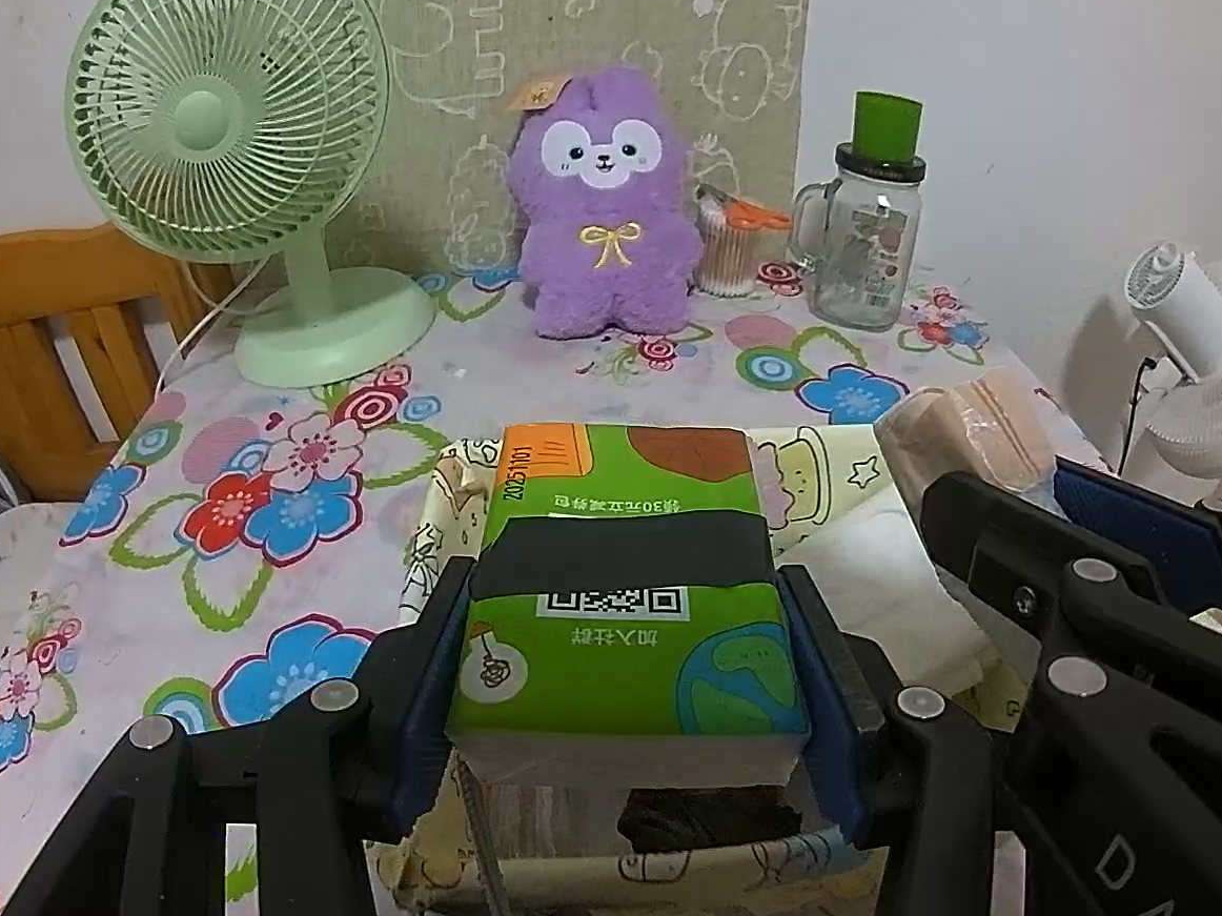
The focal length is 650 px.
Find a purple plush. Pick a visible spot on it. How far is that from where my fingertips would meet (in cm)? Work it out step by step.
Where the fingertips would meet: at (620, 574), depth ≈ 13.1 cm
Purple plush: at (601, 219), depth ≈ 44.8 cm
Ahead = object depth - fingertip depth = 44.8 - 13.1 = 31.7 cm
Right of the fingertips ≈ -1.4 cm
Down from the fingertips ≈ -16.8 cm
Distance = √(ahead² + right² + down²) = √(31.7² + (-1.4)² + (-16.8)²) = 35.9 cm
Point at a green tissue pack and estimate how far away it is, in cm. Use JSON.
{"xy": [627, 587], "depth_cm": 9.9}
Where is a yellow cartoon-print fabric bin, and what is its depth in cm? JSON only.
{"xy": [448, 503], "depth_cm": 20.9}
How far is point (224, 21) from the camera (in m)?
0.253
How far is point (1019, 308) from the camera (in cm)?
66.3
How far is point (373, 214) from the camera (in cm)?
54.8
